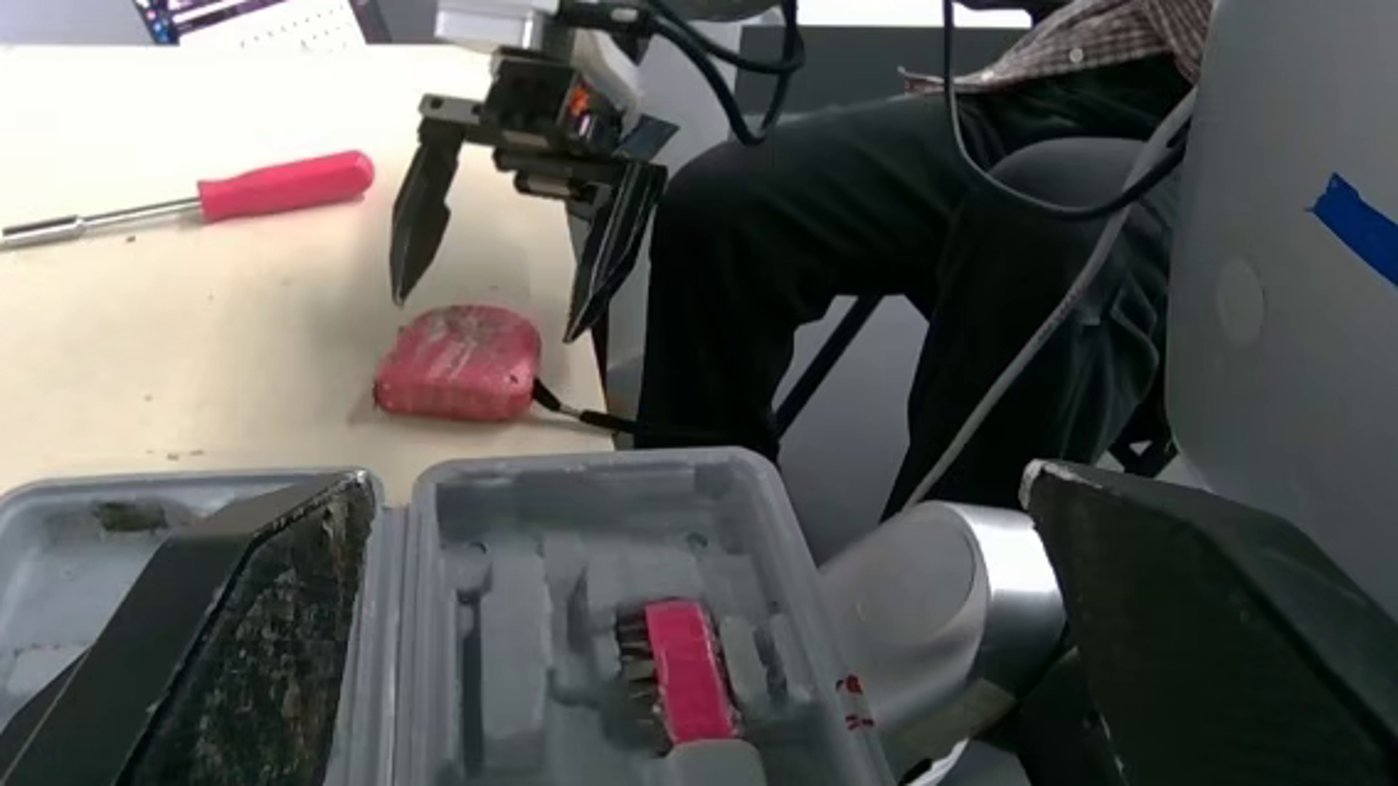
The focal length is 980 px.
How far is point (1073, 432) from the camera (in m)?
0.780
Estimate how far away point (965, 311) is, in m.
0.813
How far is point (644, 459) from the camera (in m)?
0.317
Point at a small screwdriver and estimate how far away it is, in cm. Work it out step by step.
Pixel: (339, 176)
Edges: (2, 239), (373, 171)
Size in pixels = sqrt((373 - 2)**2 + (239 - 171)**2) = 377 px
Actual size ~ 17.7 cm
Depth = focal length * actual size / size in pixels = 980 * 17.7 / 377 = 46.0 cm
